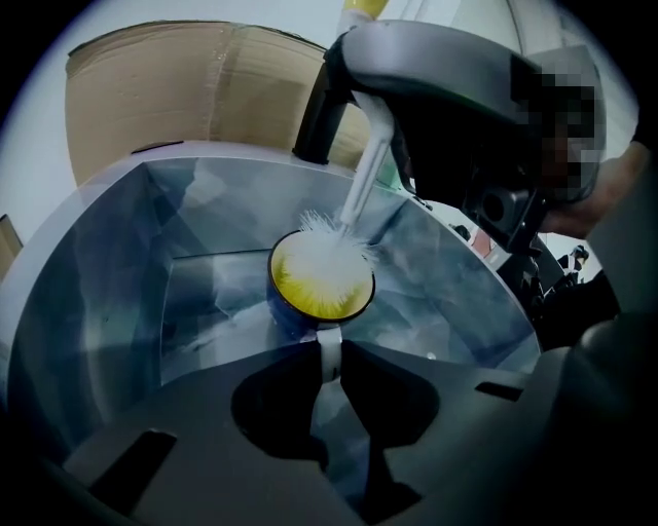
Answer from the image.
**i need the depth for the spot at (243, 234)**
The spot at (243, 234) sits about 19.0 cm away.

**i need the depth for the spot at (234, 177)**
The spot at (234, 177) sits about 13.9 cm away.

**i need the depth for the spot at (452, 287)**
The spot at (452, 287) sits about 23.2 cm away.

